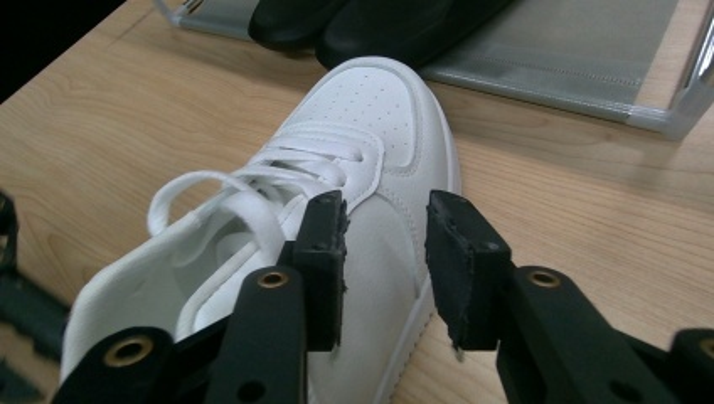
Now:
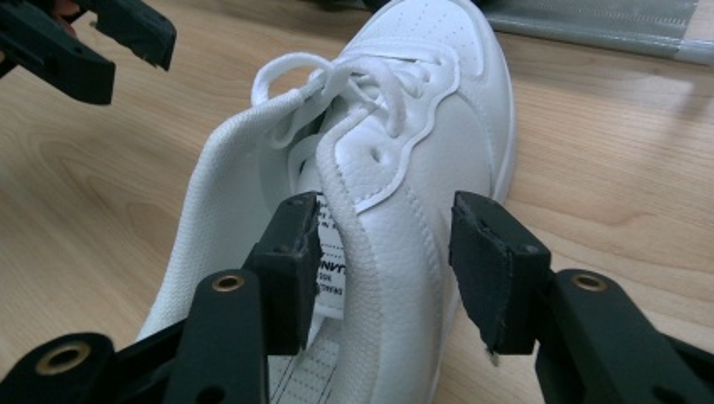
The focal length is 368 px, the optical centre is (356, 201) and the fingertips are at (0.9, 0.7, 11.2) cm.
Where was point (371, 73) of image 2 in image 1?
[281, 181]
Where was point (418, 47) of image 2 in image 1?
[343, 138]
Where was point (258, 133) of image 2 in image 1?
[149, 266]
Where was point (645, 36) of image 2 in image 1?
[596, 100]
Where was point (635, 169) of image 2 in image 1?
[581, 249]
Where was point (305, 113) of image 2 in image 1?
[216, 222]
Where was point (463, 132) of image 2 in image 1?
[383, 236]
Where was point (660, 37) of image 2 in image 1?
[611, 102]
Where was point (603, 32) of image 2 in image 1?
[556, 94]
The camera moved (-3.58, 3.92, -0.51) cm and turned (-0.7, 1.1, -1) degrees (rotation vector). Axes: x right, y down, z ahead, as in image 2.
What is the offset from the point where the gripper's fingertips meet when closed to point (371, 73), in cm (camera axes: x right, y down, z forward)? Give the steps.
Same point in image 1: (281, 181)
Lens distortion: small
With the camera's turn undone = (281, 181) rotated by (0.7, -1.1, 1) degrees = (274, 175)
Disparity in y = 175 − 73 = 102 px
Pixels from centre = 175 − 201 = -26 px
Depth = (focal length × move down − pixels from centre × move ahead) / disparity = (368 × 3.92 − (-26) × (-0.51)) / 102 = (1442.56 − 13.26) / 102 = 1429.3 / 102 = 14.0 cm
Right of the camera = (x − centre x) × depth / focal length = (371 − 356) × 14.0 / 368 = 0.6 cm
Down from the camera = (y − centre y) × depth / focal length = (73 − 201) × 14.0 / 368 = -4.9 cm
Offset = (right, down, depth) − fingertips = (0.6, -4.9, 14.0) − (0.9, 0.7, 11.2) = (-0.3, -5.6, 2.8) cm
Would closing now pinch that exact spot? no
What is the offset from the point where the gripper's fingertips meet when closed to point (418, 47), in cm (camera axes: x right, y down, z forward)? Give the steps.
Same point in image 1: (343, 138)
Lens distortion: small
With the camera's turn undone = (343, 138) rotated by (0.7, -1.1, 1) degrees = (337, 133)
Disparity in y = 133 − 47 = 86 px
Pixels from centre = 133 − 201 = -68 px
Depth = (focal length × move down − pixels from centre × move ahead) / disparity = (368 × 3.92 − (-68) × (-0.51)) / 86 = (1442.56 − 34.68) / 86 = 1407.88 / 86 = 16.4 cm
Right of the camera = (x − centre x) × depth / focal length = (418 − 356) × 16.4 / 368 = 2.8 cm
Down from the camera = (y − centre y) × depth / focal length = (47 − 201) × 16.4 / 368 = -6.9 cm
Offset = (right, down, depth) − fingertips = (2.8, -6.9, 16.4) − (0.9, 0.7, 11.2) = (1.9, -7.6, 5.2) cm
Would closing now pinch that exact spot? no
